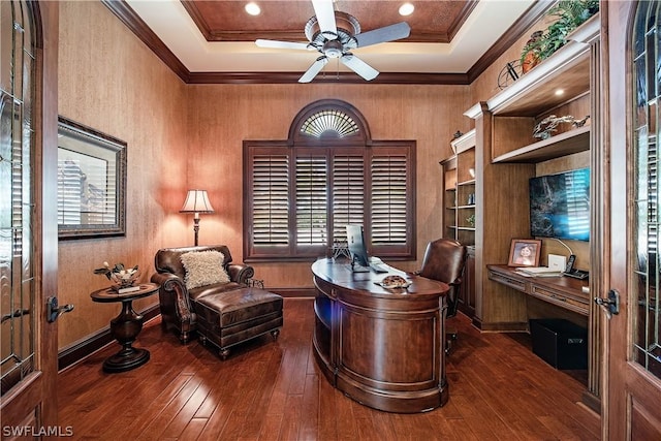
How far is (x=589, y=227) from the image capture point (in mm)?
2418

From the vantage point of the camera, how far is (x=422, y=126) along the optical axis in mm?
4895

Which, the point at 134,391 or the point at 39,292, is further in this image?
the point at 134,391

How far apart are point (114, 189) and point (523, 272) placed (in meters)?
4.37

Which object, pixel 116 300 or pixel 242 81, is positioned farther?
pixel 242 81

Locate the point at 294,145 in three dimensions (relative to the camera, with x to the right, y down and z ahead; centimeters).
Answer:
(-58, -122, 484)

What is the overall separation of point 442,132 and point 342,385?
13.6ft

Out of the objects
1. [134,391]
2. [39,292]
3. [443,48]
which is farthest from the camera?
[443,48]

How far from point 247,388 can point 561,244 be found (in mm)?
3310

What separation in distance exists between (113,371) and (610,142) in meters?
3.78

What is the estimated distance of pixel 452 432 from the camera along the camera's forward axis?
1871 millimetres

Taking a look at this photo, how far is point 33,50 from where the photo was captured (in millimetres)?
1129

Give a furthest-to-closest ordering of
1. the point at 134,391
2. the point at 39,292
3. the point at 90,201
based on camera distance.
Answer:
the point at 90,201 → the point at 134,391 → the point at 39,292

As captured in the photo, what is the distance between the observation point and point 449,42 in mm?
4246

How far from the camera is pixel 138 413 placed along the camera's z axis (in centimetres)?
205

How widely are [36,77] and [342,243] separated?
3983mm

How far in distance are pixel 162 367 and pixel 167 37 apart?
3.92 metres

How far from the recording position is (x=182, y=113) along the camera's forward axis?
4688 mm

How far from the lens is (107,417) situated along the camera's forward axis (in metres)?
2.01

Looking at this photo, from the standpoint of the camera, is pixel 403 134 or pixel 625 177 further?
pixel 403 134

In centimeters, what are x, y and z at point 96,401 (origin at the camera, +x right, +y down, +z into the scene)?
(-171, 132, 218)

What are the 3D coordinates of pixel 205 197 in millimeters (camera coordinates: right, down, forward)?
(-1854, -336, 4418)

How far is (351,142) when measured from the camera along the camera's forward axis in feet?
15.9
